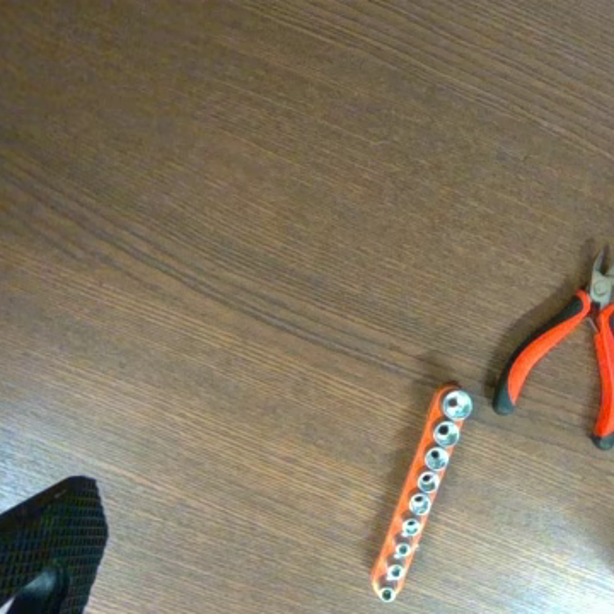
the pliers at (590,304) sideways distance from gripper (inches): right: 5
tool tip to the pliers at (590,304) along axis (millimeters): 212
